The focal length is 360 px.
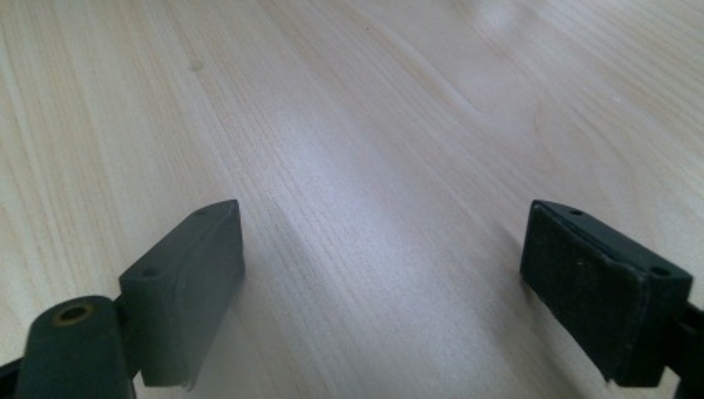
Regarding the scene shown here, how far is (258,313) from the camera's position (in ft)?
0.323

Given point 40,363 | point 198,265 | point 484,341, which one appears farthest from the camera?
point 484,341

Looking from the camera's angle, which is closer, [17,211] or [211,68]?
[17,211]

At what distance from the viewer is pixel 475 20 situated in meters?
0.156

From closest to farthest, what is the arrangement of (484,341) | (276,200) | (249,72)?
(484,341) → (276,200) → (249,72)

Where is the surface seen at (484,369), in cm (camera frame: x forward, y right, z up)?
(9.1, 3.4, -4.3)

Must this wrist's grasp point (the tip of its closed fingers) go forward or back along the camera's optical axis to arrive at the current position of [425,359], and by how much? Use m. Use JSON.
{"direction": "back", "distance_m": 0.020}

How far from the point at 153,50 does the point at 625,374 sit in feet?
0.594

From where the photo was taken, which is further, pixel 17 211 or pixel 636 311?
pixel 17 211

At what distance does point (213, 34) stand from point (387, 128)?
0.089 m

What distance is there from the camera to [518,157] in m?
0.122

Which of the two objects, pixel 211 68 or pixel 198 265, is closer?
pixel 198 265

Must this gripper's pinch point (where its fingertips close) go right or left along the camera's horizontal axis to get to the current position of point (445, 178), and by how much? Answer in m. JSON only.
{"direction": "right", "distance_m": 0.022}

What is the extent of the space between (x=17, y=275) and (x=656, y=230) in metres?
0.190

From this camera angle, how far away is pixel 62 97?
13.7 cm

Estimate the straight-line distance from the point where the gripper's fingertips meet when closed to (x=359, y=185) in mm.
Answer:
15

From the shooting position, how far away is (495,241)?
0.108 m

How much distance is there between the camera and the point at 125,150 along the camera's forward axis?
125mm

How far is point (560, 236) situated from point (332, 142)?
0.251ft

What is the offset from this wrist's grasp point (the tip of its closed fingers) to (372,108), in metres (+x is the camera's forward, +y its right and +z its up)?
(0.021, -0.001, 0.042)

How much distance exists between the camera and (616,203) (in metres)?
0.113

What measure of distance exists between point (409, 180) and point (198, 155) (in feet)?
0.237

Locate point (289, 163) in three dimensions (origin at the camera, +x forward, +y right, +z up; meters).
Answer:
(0.122, -0.020, 0.012)

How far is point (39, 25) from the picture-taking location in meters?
0.157

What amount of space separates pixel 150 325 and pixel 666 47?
204 mm

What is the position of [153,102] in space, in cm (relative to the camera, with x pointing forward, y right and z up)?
(13.5, -7.4, 3.7)

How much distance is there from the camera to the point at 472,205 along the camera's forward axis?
114 millimetres
